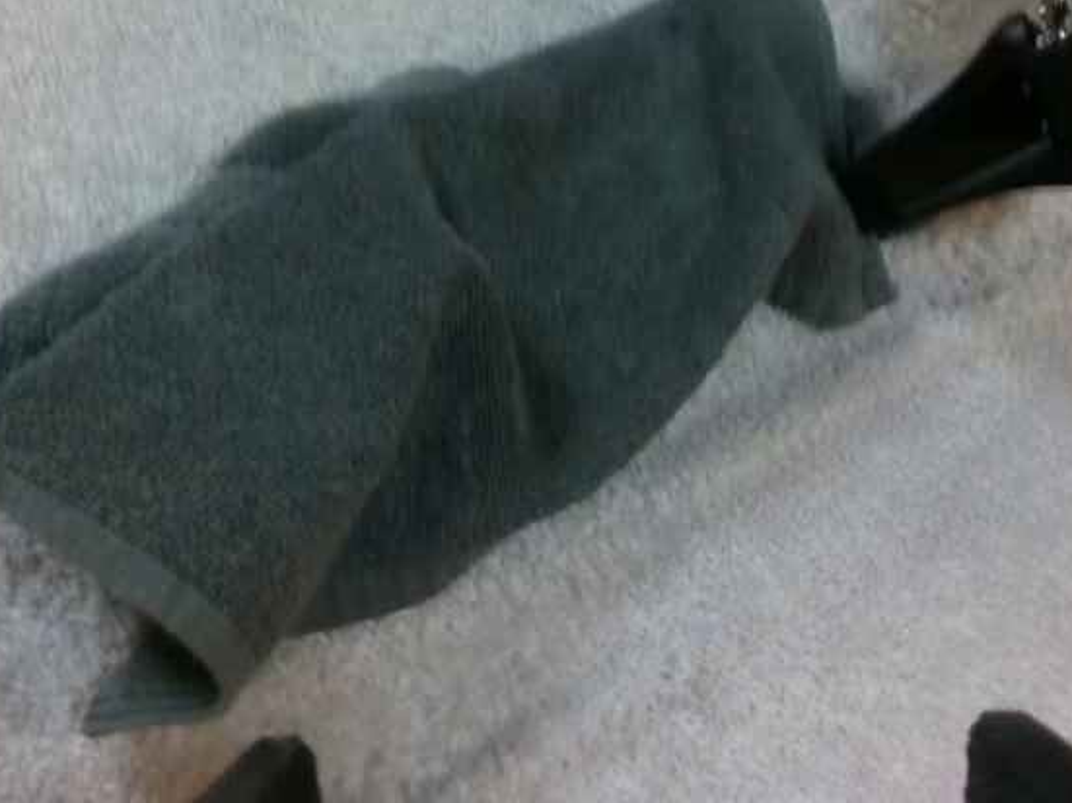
Prompt: Is the width of the towel at (442, 292) above 270 millimetres? Return JSON.
Response: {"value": false}

Prompt: At what distance from the camera does the towel at (442, 292) appear? Use millimetres. Return JSON.
Response: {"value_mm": 286}

Prompt: From the image, estimate how long the towel at (442, 292) really is. Use millimetres. Return JSON.
Response: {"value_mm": 244}

